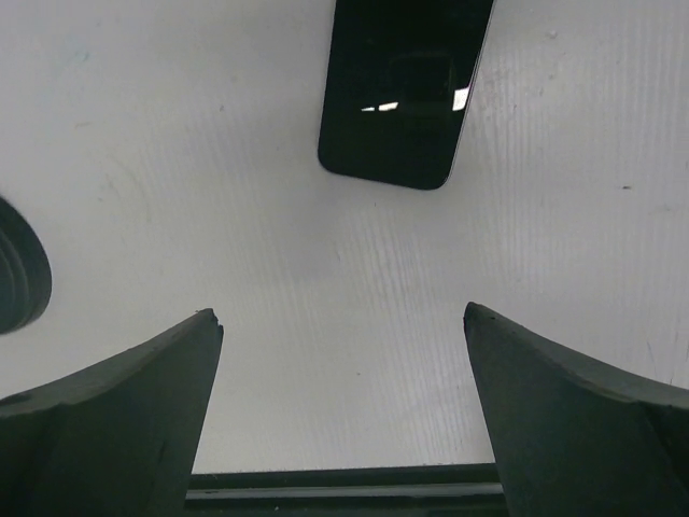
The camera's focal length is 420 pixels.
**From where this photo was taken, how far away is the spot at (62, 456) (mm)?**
About 67 mm

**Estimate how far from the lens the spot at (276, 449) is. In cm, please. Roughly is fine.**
About 31 cm

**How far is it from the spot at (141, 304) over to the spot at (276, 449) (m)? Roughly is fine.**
About 0.14 m

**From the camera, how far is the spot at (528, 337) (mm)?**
About 107 mm

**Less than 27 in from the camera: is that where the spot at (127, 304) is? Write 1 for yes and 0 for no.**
1

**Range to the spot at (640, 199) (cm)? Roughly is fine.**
About 21 cm

